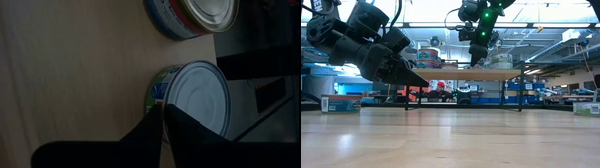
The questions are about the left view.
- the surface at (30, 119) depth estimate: 8.6cm.
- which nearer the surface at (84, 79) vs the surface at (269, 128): The surface at (84, 79).
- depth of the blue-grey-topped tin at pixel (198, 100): 12.1cm.
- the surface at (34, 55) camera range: 8.7cm.
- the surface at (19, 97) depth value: 8.4cm.
